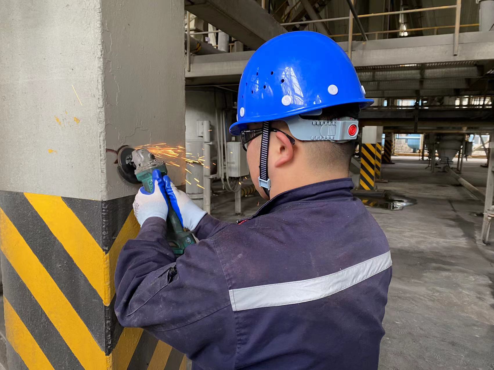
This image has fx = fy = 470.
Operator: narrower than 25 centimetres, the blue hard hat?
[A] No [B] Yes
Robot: [B]
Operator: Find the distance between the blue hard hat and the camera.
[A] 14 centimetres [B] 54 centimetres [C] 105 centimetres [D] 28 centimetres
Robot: [C]
